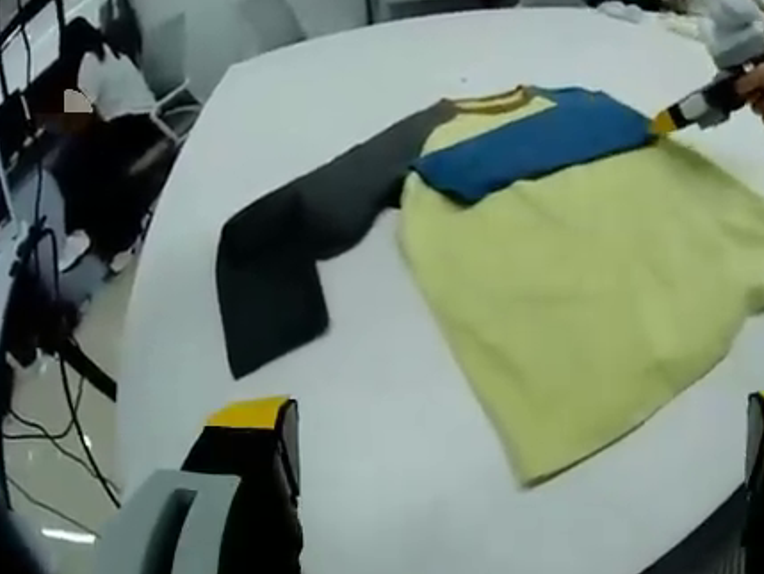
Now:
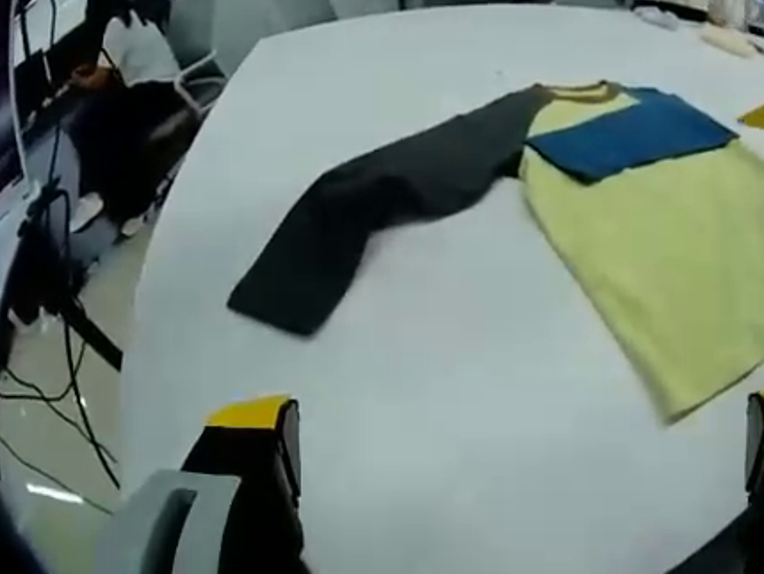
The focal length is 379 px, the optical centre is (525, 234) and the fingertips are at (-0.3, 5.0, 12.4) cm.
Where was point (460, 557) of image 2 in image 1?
[447, 563]
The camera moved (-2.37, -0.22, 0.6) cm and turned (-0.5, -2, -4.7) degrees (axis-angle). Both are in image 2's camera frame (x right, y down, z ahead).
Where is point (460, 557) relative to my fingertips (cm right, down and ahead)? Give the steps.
In image 1: (447, 563)
Lens distortion: too large to triangulate
Estimated depth ≈ 13.3 cm
Right of the camera ≈ -3.2 cm
Down from the camera ≈ 15.8 cm
Offset = (right, down, depth) - fingertips = (-3.2, 15.8, 13.3) - (-0.3, 5.0, 12.4) = (-2.9, 10.8, 0.9) cm
Is that point where the fingertips would close? no
